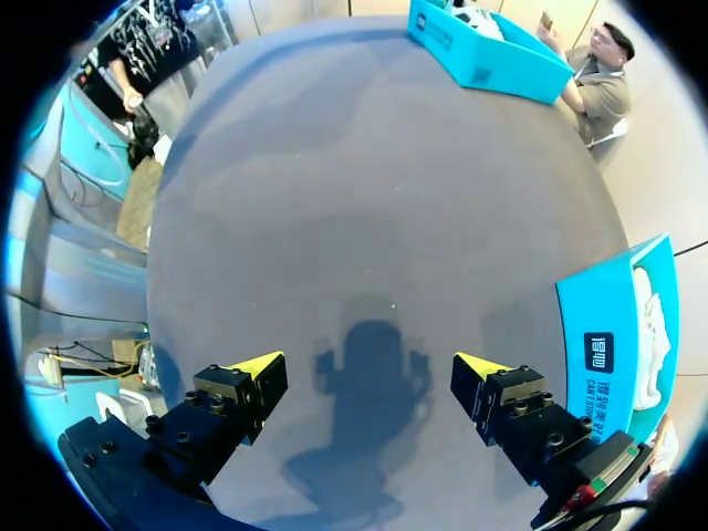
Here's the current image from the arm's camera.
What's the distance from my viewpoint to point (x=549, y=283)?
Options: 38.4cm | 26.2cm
26.2cm
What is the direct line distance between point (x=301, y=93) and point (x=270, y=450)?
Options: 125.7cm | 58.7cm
58.7cm
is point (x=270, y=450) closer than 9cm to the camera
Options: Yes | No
No
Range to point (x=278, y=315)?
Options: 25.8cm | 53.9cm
25.8cm
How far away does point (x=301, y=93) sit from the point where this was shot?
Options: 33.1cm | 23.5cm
33.1cm
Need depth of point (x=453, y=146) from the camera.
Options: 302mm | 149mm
302mm
